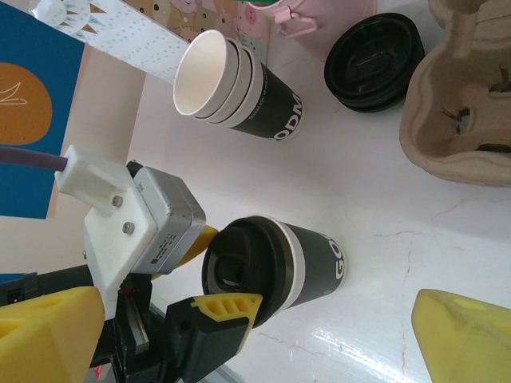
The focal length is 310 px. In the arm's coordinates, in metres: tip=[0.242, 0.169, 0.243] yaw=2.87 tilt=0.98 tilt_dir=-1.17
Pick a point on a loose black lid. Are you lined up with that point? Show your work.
Loose black lid: at (374, 61)
Where the gripper would land if lowered vertically: (447, 282)
Gap right in the picture ≈ -0.031 m
Gap up in the picture ≈ 0.211 m
Picture right, in the arm's axes = (cos(yaw), sin(yaw)) = (cos(2.87), sin(2.87)) = (-0.963, 0.268)
Picture up, in the arm's axes = (-sin(yaw), cos(yaw)) = (-0.268, -0.963)
Move = gap right * picture right + gap up * picture up = -0.031 * (-0.963, 0.268) + 0.211 * (-0.268, -0.963) = (-0.027, -0.212) m
New position = tip + move = (0.242, 0.169) + (-0.027, -0.212) = (0.215, -0.043) m
Length of the move = sqrt((-0.027)^2 + (-0.212)^2) = 0.214 m
Lined up (within 0.02 m)? 0.214 >= 0.02, so no
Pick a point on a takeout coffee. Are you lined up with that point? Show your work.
Takeout coffee: at (311, 258)
Where the gripper would land if lowered vertically: (447, 282)
Gap right in the picture ≈ -0.080 m
Gap up in the picture ≈ 0.018 m
Picture right, in the arm's axes = (cos(yaw), sin(yaw)) = (cos(2.87), sin(2.87)) = (-0.963, 0.268)
Picture up, in the arm's axes = (-sin(yaw), cos(yaw)) = (-0.268, -0.963)
Move = gap right * picture right + gap up * picture up = -0.080 * (-0.963, 0.268) + 0.018 * (-0.268, -0.963) = (0.072, -0.039) m
New position = tip + move = (0.242, 0.169) + (0.072, -0.039) = (0.314, 0.130) m
Length of the move = sqrt(0.072^2 + (-0.039)^2) = 0.082 m
Lined up (within 0.02 m)? 0.082 >= 0.02, so no
